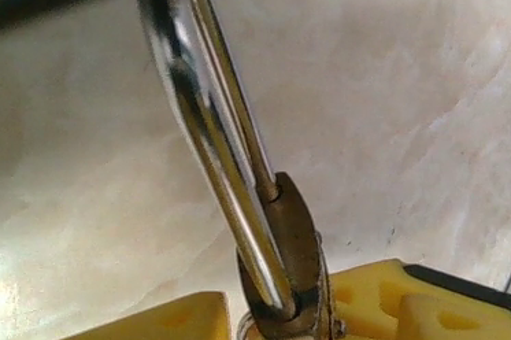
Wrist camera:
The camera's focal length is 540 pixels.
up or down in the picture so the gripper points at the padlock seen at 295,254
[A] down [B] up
[B]

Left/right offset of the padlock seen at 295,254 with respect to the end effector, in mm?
Left: 3 mm.

